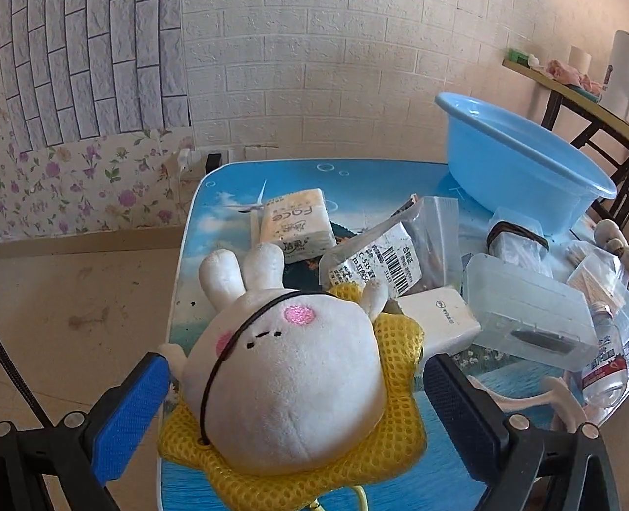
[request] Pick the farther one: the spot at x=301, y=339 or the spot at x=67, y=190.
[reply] the spot at x=67, y=190
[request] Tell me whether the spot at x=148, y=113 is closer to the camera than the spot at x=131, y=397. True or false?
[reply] false
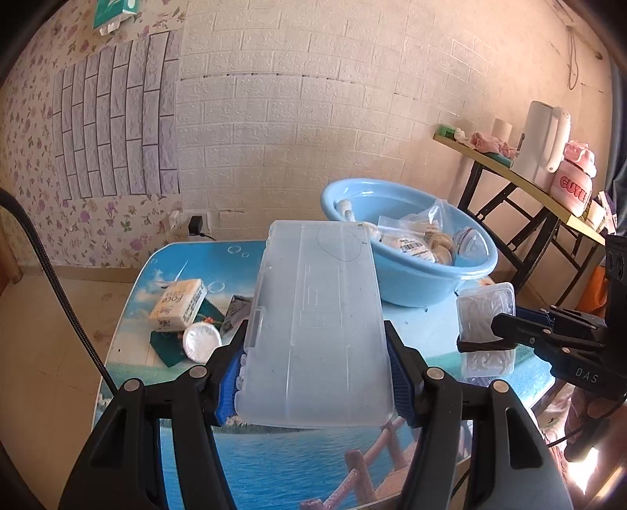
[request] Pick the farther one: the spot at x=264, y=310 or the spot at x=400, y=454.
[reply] the spot at x=400, y=454
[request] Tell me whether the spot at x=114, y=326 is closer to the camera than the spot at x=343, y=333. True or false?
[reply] false
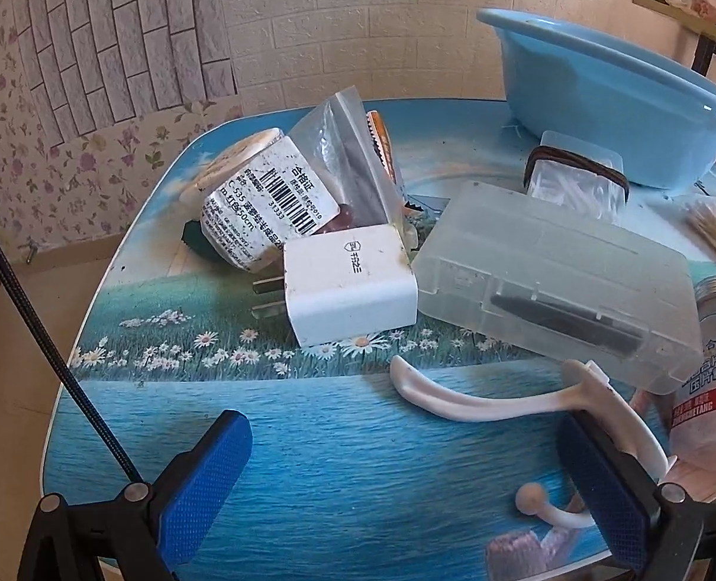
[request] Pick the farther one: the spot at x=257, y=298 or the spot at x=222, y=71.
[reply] the spot at x=222, y=71
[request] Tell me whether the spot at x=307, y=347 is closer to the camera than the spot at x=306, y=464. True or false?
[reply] false
